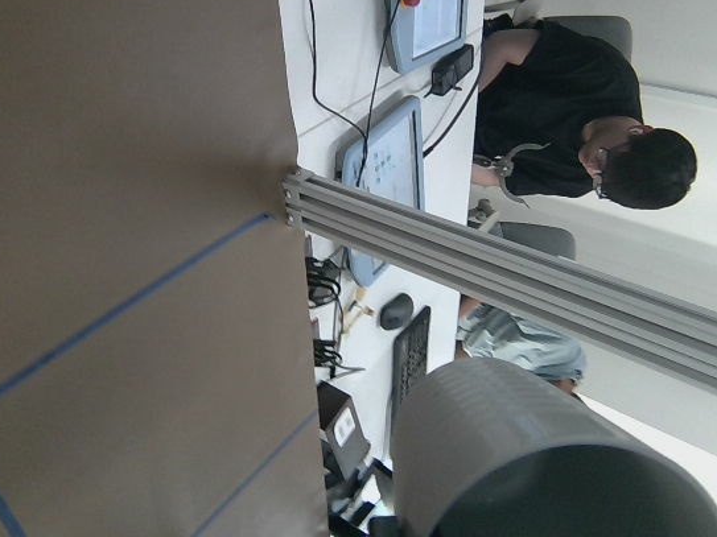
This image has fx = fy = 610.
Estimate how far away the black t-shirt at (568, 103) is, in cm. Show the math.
Real size ~ 40.0 cm
Opposite edges: (514, 164), (617, 50)
Size in pixels = sqrt((617 - 514)**2 + (164 - 50)**2) = 154 px
Distance from the camera = focal length * real size / size in pixels = 610 * 40.0 / 154 = 158.4 cm
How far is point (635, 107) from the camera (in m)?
1.569
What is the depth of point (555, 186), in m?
1.772
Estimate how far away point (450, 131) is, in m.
1.249
